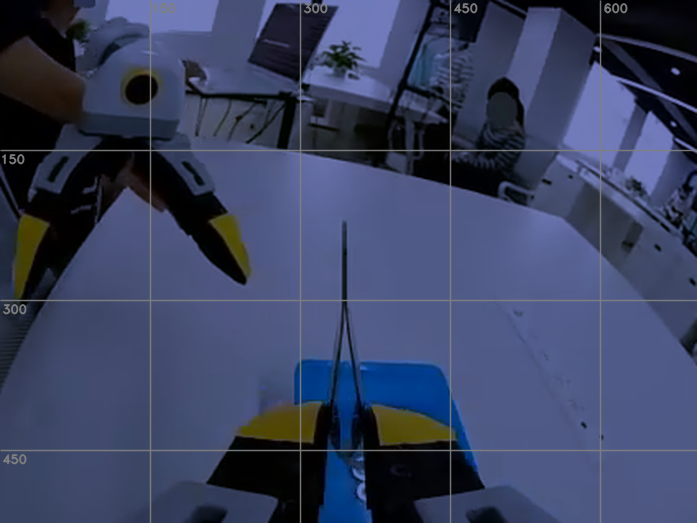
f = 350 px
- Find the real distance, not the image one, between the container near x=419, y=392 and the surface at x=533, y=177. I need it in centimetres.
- Just about 235.5 centimetres.
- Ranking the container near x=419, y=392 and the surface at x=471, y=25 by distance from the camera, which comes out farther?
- It's the surface at x=471, y=25.
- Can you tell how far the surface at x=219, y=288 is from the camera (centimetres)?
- About 35.4 centimetres from the camera.
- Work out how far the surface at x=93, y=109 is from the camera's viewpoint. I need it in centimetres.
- Close to 16.7 centimetres.
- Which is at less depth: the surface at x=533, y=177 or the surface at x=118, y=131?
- Should be the surface at x=118, y=131.
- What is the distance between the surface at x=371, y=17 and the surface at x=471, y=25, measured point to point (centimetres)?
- The distance is about 267.1 centimetres.
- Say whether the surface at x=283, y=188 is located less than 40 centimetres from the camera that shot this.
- No
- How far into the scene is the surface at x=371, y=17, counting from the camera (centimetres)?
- 343.4 centimetres.
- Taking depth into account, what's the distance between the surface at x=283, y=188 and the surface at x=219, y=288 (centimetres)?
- 29.1 centimetres or so.
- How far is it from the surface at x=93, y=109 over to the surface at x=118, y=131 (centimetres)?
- Close to 2.7 centimetres.
